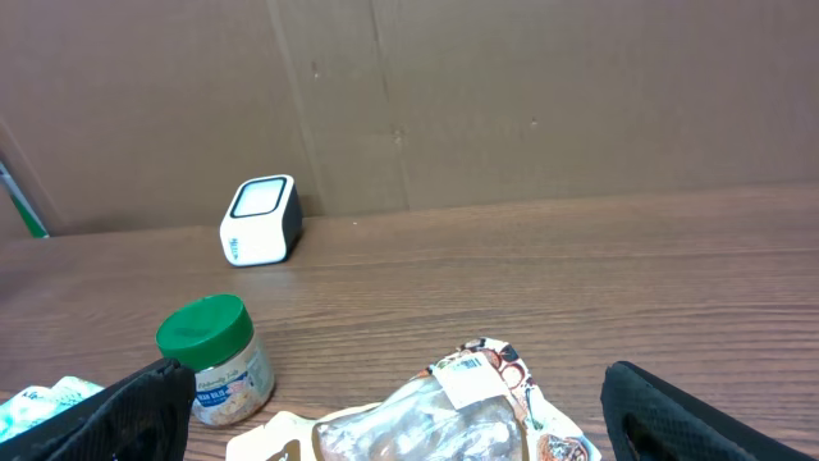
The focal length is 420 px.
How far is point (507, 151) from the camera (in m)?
0.59
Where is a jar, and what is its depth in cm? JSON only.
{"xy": [206, 337], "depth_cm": 29.6}
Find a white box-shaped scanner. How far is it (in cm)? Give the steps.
Pixel: (260, 231)
Edge pixels: (221, 225), (301, 216)
Apparent size = √((301 − 221)² + (225 − 216)²) = 81 px
True size ≈ 11.2 cm
Distance from the camera = focal length × true size ÷ apparent size = 420 × 11.2 ÷ 81 = 58.1 cm
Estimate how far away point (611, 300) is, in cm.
38.3
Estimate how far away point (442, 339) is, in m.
0.38
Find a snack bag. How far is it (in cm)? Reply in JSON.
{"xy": [470, 411], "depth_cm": 26.2}
